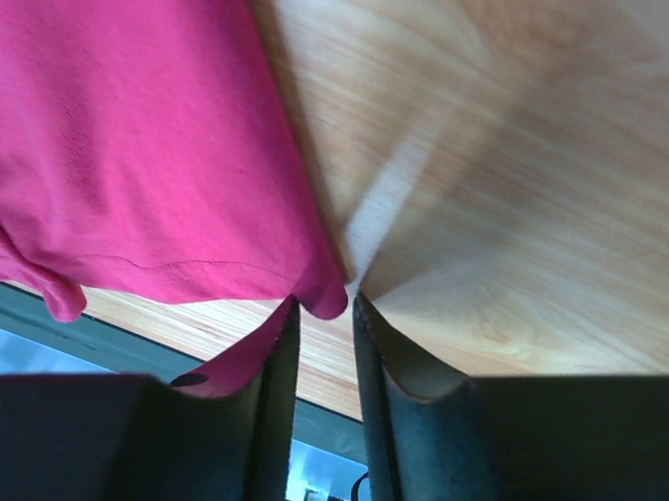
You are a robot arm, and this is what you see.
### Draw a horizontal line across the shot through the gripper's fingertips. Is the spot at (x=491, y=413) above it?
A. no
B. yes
A

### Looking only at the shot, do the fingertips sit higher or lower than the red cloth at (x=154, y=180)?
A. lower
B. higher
A

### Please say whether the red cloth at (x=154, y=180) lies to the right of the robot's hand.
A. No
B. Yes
A

